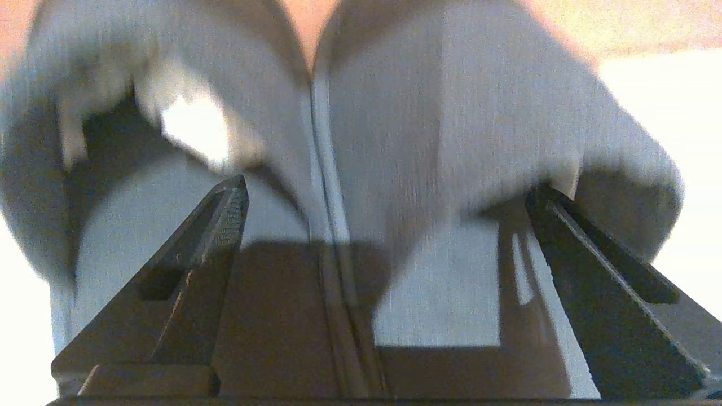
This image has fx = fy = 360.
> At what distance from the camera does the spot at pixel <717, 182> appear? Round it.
approximately 16 cm
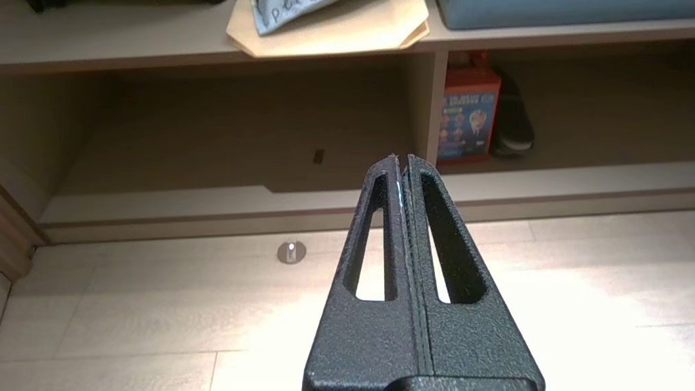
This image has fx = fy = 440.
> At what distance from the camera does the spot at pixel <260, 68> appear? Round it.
approximately 117 cm
